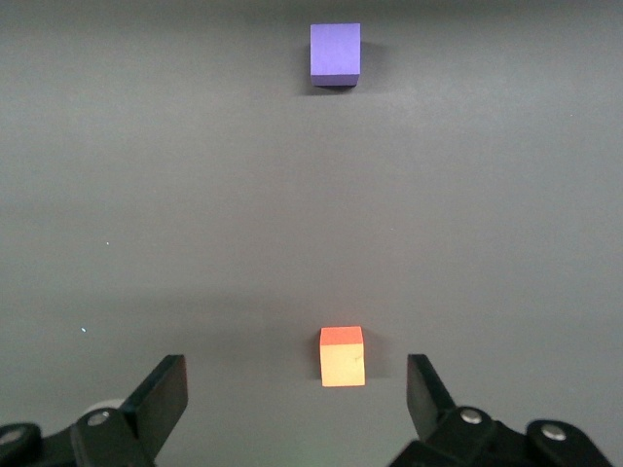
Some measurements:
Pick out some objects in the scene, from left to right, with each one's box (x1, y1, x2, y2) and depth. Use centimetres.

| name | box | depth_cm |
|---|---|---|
| purple cube | [311, 23, 360, 87] | 46.6 |
| orange cube | [320, 326, 365, 387] | 52.3 |

